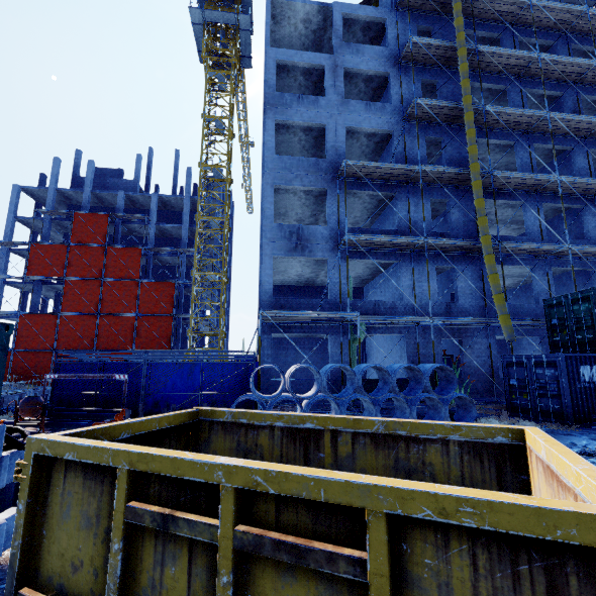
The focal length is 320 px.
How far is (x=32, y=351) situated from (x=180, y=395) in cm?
3490

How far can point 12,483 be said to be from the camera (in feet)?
14.1

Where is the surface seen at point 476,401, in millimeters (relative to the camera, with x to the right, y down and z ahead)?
(9061, 5278, 16084)

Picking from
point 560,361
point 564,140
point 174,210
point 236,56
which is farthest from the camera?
point 174,210

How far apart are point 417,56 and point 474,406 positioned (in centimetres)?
2007

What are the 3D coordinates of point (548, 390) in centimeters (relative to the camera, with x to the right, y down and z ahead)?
(929, 345, 1171)

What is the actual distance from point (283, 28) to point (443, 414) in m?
25.3

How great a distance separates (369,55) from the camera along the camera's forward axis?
65.6 ft

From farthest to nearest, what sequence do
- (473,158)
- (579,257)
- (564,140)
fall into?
1. (564,140)
2. (579,257)
3. (473,158)

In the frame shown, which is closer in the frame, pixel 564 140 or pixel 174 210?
pixel 564 140

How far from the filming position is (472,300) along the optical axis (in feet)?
57.2

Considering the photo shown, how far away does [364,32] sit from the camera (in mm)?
22142

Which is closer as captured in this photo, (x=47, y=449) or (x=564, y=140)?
(x=47, y=449)

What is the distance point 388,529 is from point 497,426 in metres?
1.85

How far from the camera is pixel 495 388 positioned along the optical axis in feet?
53.5

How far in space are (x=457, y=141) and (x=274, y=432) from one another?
70.8ft

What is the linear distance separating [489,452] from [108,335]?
40.2 m

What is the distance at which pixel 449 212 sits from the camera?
18.5 metres

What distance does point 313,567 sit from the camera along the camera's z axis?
1477 mm

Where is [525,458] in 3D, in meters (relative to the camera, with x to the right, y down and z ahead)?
(1.88, 1.32, 2.59)

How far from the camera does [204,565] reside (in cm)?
176

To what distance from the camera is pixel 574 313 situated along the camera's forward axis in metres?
13.4

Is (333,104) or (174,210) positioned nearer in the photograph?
(333,104)
